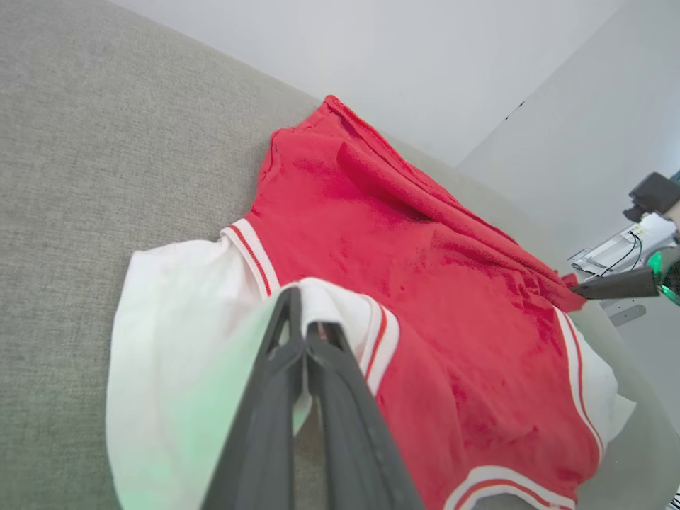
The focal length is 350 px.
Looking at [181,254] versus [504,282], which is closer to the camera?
[181,254]

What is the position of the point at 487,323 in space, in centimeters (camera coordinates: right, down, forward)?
(11.6, 5.4, 29.4)

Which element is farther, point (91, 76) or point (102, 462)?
point (91, 76)

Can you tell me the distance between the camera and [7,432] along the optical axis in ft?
0.34

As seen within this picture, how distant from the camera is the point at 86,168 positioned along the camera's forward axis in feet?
0.55

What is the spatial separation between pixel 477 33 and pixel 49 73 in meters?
0.63

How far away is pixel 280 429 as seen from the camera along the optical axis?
0.06 metres

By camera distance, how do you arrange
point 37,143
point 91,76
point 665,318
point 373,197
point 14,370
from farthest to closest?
1. point 665,318
2. point 373,197
3. point 91,76
4. point 37,143
5. point 14,370

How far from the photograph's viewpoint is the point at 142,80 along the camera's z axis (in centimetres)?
23.1

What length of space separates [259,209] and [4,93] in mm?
150

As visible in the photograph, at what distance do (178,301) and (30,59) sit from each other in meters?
0.18

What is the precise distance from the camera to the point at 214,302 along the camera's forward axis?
15.2cm

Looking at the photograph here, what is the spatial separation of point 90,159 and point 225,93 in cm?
14.2

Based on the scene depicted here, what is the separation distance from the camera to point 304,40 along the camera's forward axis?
51.6 cm

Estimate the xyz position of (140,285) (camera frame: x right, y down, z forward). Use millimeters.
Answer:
(-88, 14, 148)

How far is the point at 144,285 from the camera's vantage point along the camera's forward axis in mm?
148

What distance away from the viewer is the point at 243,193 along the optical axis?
220 mm

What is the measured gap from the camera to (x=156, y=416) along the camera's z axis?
0.12m

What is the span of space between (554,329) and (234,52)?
530 millimetres

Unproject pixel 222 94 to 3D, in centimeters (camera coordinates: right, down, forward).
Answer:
(-9.7, -13.2, 27.6)

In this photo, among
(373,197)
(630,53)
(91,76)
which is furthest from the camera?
(630,53)

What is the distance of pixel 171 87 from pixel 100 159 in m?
0.10

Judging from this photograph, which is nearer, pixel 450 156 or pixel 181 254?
pixel 181 254
